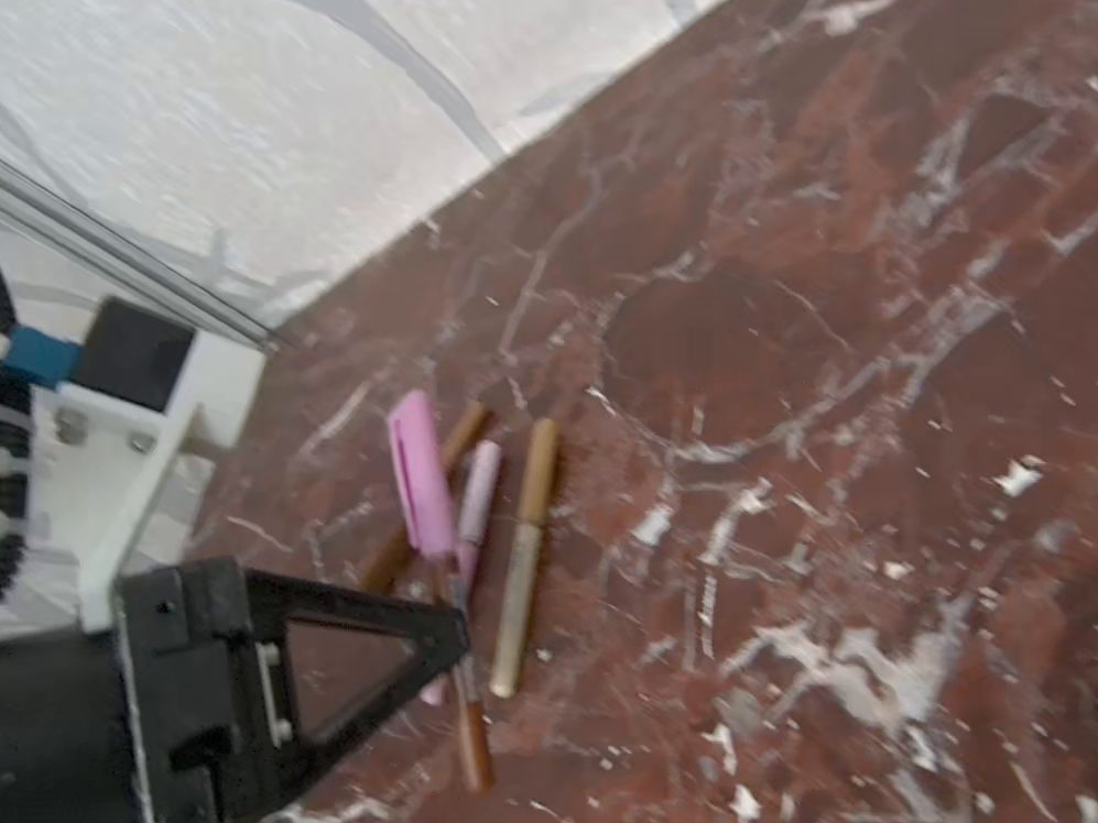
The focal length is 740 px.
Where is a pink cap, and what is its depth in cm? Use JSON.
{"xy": [412, 428], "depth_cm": 27.8}
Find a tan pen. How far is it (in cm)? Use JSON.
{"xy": [536, 487], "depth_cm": 39.4}
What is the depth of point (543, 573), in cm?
37.8
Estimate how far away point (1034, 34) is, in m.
0.331
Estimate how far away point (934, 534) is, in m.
0.264
